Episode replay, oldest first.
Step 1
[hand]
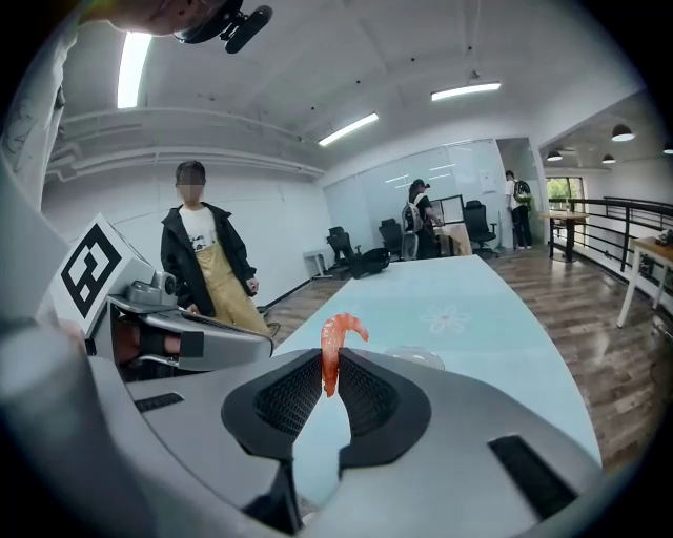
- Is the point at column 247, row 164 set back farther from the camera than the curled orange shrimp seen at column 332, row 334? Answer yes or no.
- Yes
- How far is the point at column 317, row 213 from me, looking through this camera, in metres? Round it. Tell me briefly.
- About 3.9 m from the camera.
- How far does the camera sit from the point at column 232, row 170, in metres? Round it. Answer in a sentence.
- Its depth is about 2.3 m.
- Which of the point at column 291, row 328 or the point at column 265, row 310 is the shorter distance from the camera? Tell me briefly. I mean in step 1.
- The point at column 291, row 328, I think.
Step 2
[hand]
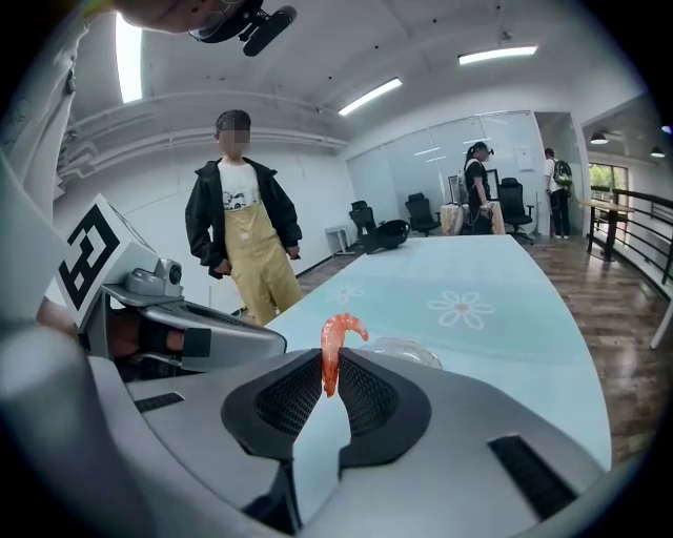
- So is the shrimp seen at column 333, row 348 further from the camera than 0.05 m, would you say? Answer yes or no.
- Yes
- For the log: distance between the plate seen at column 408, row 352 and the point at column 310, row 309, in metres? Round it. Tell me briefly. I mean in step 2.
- ~0.3 m
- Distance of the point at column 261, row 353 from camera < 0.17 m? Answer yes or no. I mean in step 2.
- Yes
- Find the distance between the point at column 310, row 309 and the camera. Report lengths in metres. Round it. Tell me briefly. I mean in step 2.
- 0.5 m.
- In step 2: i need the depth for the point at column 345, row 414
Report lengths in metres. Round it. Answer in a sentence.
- The depth is 0.2 m.
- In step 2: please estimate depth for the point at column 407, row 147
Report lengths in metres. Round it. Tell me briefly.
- 2.6 m or so.
